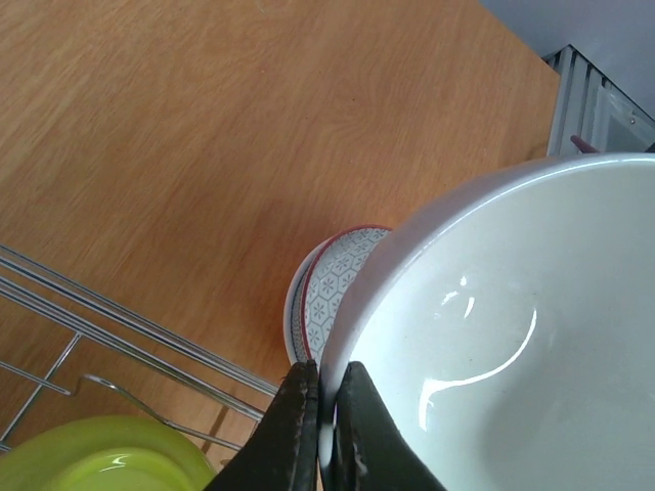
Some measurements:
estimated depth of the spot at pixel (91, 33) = 27 cm
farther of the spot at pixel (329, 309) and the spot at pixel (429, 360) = The spot at pixel (329, 309)
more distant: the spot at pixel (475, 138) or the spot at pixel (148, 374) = The spot at pixel (475, 138)
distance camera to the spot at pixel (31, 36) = 25 cm
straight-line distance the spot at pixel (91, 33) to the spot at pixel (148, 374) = 23 cm
